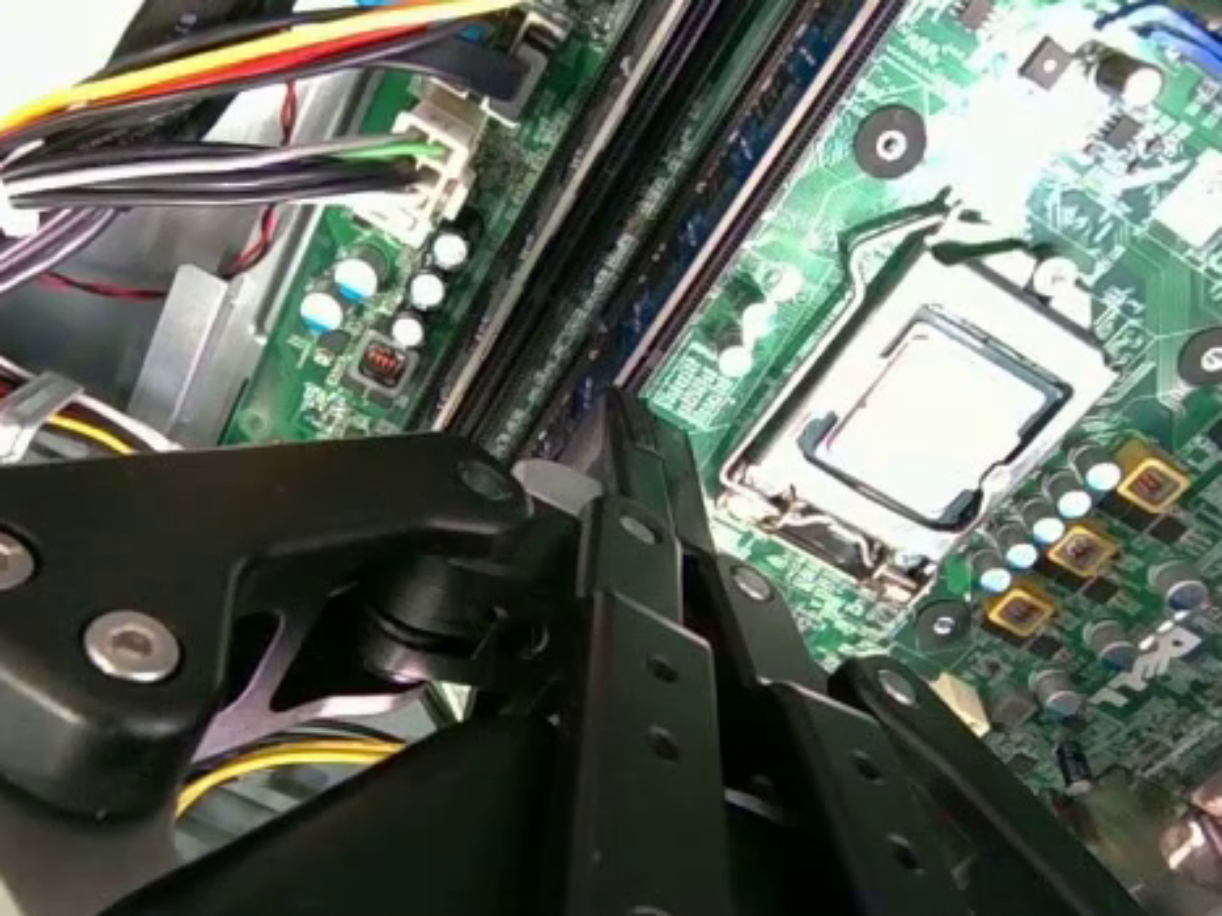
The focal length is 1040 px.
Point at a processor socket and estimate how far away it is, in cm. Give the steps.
Position in the image: (951, 378)
Edges: (805, 546), (1049, 265)
Size in pixels = sqrt((1049 - 805)**2 + (546 - 265)**2) = 372 px
Real size ~ 7.1 cm
Depth = focal length * real size / size in pixels = 1040 * 7.1 / 372 = 19.8 cm
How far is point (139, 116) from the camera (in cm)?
13.3
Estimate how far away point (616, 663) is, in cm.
9.2
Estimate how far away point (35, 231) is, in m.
0.140
